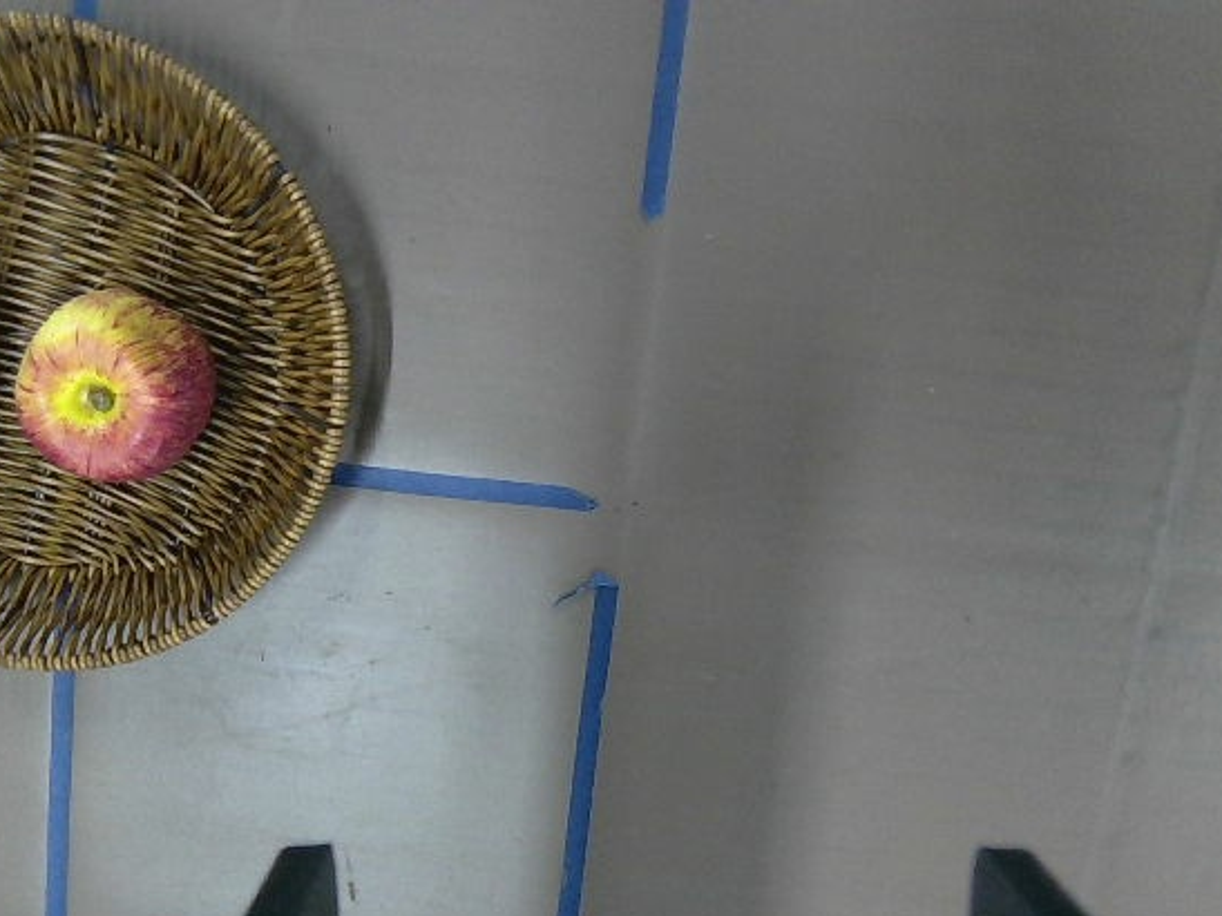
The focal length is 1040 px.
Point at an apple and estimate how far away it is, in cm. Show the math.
Pixel: (117, 385)
Endpoints: (79, 475), (152, 300)
Size in the image = √((152 - 79)² + (475 - 300)²) = 190 px
True size ≈ 7.0 cm
Distance = focal length · true size / size in the image = 1040 · 7.0 / 190 = 38.3 cm
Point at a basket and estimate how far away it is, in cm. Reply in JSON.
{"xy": [36, 157], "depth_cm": 42.1}
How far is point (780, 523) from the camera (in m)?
0.453
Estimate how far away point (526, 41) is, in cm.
41.8
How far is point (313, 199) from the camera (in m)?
0.430
